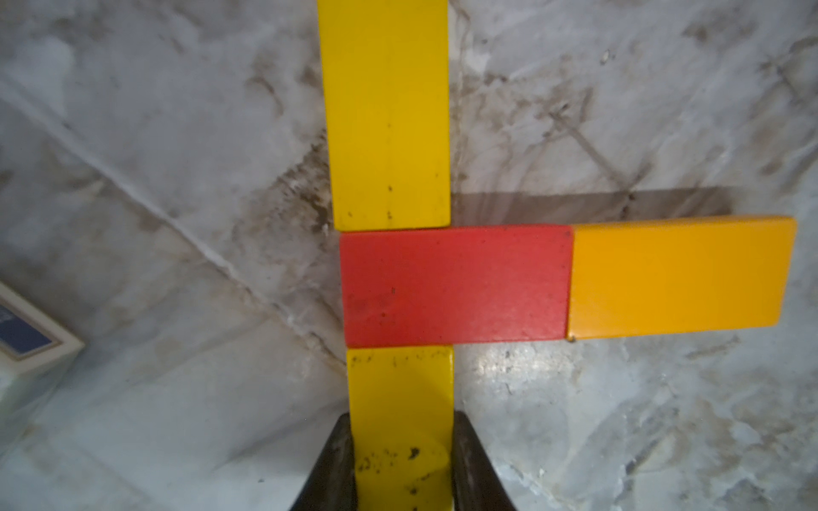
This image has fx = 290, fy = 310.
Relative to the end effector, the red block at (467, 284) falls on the right.
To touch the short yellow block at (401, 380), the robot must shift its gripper 0.1 cm left, 2.4 cm up and 0.3 cm back.
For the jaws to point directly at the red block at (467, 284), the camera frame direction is up.
